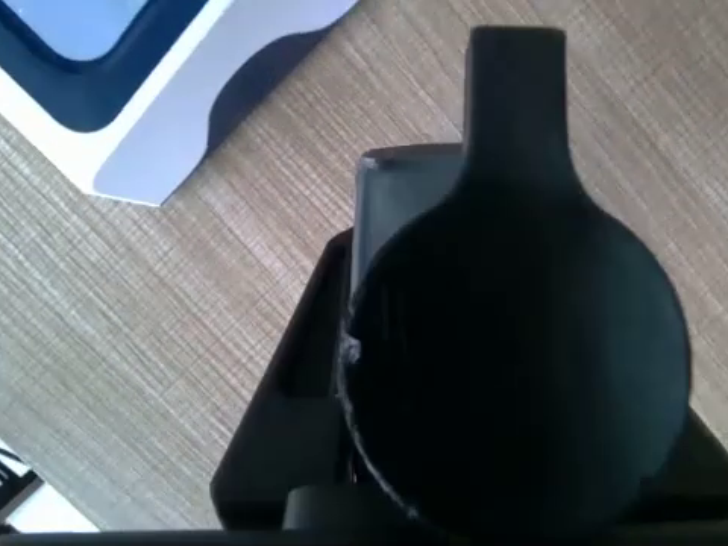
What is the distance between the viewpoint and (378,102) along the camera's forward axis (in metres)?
0.169

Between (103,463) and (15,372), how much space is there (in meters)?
0.047

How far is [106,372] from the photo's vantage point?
0.188m

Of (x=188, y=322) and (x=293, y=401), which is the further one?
(x=188, y=322)

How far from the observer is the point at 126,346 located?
0.186 meters

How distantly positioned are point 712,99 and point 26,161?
0.240 meters

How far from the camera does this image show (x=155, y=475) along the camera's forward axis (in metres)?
0.192

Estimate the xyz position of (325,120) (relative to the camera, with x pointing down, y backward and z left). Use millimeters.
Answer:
(-53, -171, 13)

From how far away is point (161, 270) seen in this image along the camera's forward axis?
0.596 ft

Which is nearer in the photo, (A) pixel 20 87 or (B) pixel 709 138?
(A) pixel 20 87

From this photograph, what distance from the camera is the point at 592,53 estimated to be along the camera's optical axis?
0.163 metres

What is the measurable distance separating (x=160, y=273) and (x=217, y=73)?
0.084m

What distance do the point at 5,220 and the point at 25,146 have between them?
0.028 m

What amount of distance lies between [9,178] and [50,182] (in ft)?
0.048

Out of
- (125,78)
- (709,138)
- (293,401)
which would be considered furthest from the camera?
(709,138)

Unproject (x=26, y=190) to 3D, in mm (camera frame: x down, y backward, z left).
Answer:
(-29, -182, 119)

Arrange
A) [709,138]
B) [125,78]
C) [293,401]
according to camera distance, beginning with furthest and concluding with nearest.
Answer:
[709,138] > [125,78] > [293,401]

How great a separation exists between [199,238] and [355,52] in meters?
0.085

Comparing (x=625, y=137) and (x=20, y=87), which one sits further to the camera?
(x=625, y=137)

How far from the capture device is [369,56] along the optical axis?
0.550 feet

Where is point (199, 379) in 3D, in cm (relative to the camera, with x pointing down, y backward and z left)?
(3.9, -18.6, 6.0)

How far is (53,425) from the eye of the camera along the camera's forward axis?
192 mm

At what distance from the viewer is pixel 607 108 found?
0.164 metres
